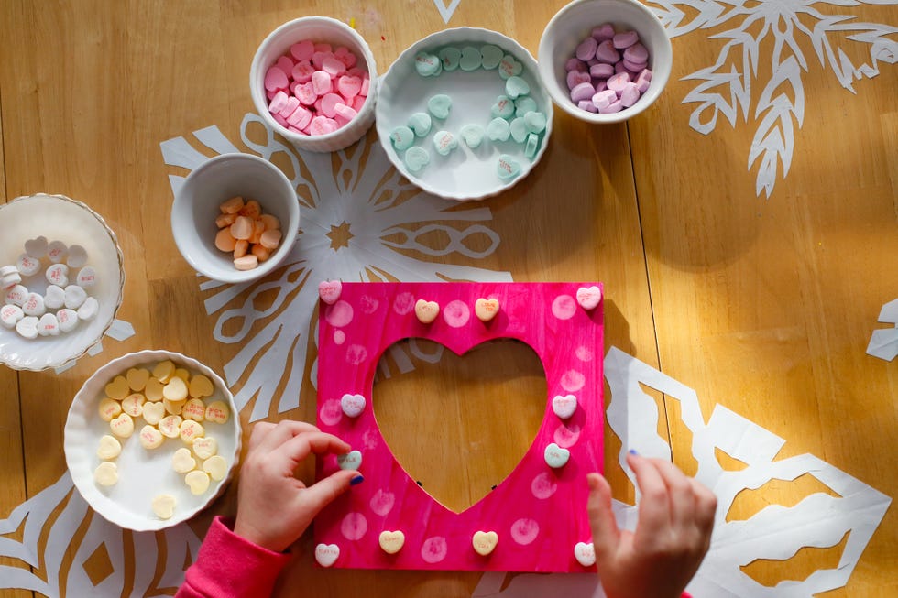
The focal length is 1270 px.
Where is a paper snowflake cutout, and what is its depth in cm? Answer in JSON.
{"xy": [332, 249], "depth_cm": 87.6}
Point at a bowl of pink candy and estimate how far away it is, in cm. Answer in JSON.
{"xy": [315, 83], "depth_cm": 86.5}
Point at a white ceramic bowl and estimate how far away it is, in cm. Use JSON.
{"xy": [138, 459], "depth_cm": 85.8}
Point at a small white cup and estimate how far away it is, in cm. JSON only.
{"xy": [317, 36], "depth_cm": 87.4}
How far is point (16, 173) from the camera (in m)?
0.90
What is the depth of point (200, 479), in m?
0.84
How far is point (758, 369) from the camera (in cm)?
85.2
